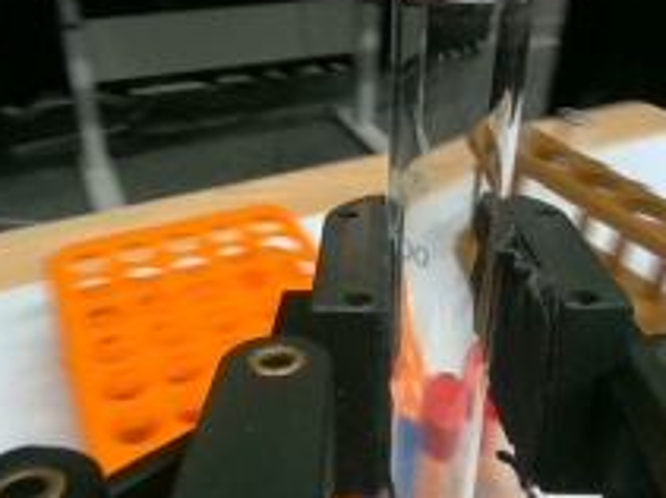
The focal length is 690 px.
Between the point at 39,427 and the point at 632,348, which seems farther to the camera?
the point at 39,427

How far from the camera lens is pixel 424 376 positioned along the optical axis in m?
0.09

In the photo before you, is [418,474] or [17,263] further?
[17,263]

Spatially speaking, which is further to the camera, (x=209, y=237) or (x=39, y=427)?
(x=209, y=237)

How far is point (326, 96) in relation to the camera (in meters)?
2.29

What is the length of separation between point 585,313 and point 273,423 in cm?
3.4

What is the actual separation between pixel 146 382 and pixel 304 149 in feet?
5.64

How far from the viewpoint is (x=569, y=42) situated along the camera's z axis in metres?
1.55

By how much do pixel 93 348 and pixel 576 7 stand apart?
4.891 ft

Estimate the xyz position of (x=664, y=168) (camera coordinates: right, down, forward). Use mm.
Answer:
(270, -65, 539)

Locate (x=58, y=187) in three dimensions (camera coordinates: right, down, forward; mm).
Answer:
(-687, -156, 1765)

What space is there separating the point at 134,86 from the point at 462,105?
2302 millimetres

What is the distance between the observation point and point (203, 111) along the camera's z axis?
7.056 feet

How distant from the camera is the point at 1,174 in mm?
1806

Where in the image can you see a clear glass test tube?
(452, 231)

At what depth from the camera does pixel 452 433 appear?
89mm

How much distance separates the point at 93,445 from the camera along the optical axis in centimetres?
24.5

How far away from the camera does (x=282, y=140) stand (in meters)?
2.01
